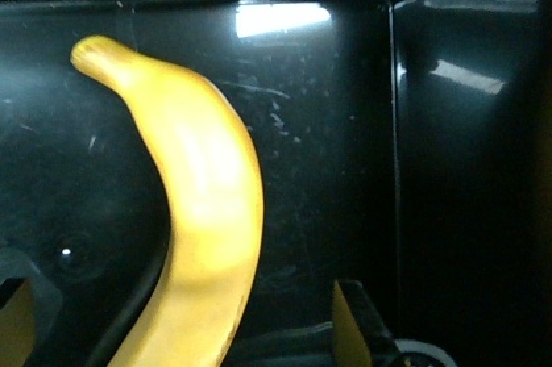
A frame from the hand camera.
Ignoring left-right and up-down, how far ahead of the fingers along the gripper's axis is the banana @ (165, 363)?
2.2 cm.

What's the horizontal offset of the banana @ (165, 363) from the tool tip in this view?
0.8 cm left.

I'm the arm. In my wrist camera, how far is the banana @ (165, 363) above or below where I'm pointing?
3.2 cm down.

